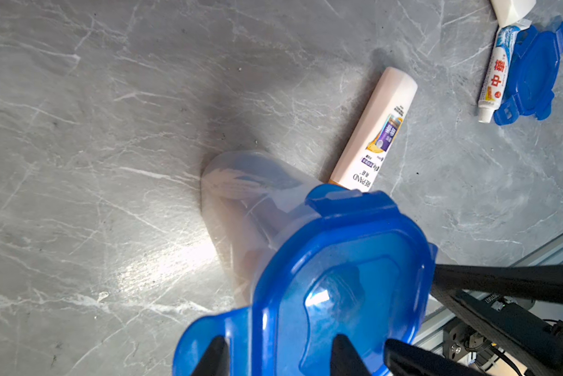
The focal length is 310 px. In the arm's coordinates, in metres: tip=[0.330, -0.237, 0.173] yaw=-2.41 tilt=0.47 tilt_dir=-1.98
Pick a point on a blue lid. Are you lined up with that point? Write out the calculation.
Blue lid: pixel (345, 280)
Going straight down, the gripper lands at: (269, 329)
Gap right in the image ≈ 0.033 m
Gap up in the image ≈ 0.007 m
Image right, in the arm's axes = (cos(yaw), sin(yaw)) = (cos(-2.41), sin(-2.41)) = (-0.744, -0.668)
Image up, in the arm's axes = (-sin(yaw), cos(yaw)) = (0.668, -0.744)
Move = gap right * image right + gap up * image up = 0.033 * (-0.744, -0.668) + 0.007 * (0.668, -0.744) = (-0.020, -0.027) m
New position = tip + move = (0.330, -0.237) + (-0.020, -0.027) = (0.310, -0.264) m
Length of the move = sqrt((-0.020)^2 + (-0.027)^2) = 0.034 m
Lined up (within 0.02 m)? 0.034 >= 0.02, so no
